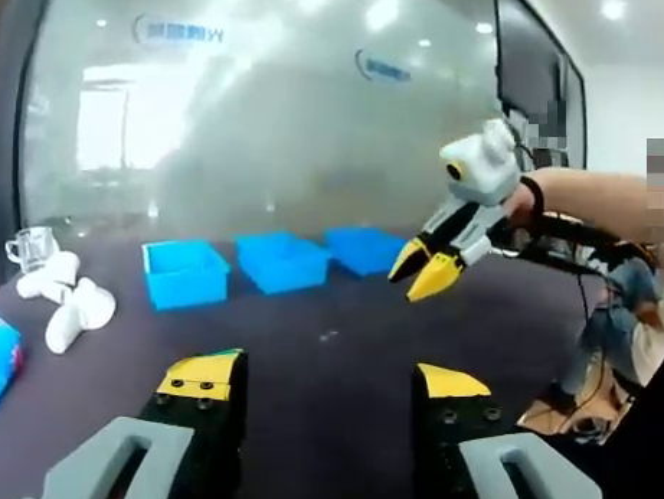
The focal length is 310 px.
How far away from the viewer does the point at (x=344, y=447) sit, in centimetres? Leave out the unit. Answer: 19.0
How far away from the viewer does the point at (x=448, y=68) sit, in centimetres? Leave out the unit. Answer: 102.2
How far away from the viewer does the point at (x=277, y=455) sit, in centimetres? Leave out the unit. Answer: 17.9
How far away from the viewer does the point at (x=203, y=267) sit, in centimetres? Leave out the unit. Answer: 50.1
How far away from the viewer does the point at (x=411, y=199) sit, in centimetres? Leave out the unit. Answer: 107.6
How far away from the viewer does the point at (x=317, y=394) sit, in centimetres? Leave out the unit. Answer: 24.9
